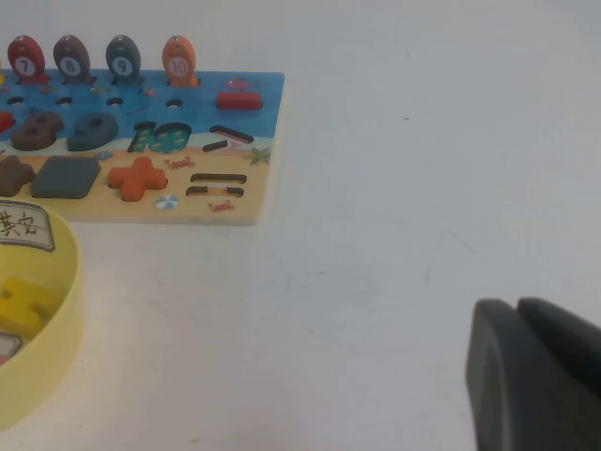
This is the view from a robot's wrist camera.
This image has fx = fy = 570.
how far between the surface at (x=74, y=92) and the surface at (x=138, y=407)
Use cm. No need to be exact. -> 30 cm
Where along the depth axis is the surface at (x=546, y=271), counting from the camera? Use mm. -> 298 mm
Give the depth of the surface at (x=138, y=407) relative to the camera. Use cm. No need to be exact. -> 25 cm
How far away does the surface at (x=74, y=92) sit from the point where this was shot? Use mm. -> 459 mm
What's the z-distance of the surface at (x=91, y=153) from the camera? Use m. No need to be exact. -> 0.40 m
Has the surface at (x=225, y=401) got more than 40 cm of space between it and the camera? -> Nope
